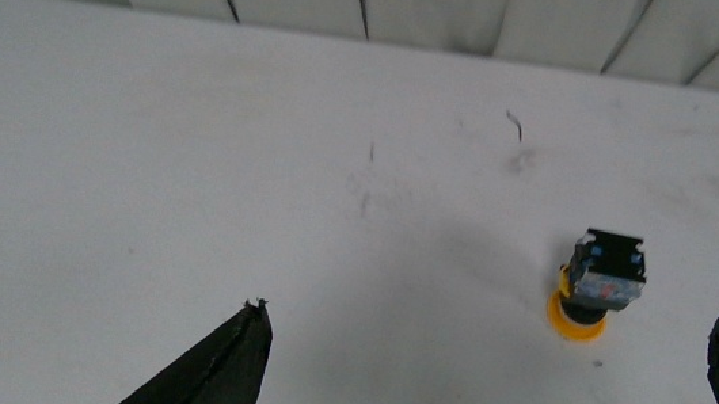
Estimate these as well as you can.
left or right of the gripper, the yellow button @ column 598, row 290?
right
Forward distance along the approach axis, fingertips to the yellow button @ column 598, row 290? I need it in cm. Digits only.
15.2
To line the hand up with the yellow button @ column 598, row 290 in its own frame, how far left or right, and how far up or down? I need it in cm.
right: 8.2, down: 12.3
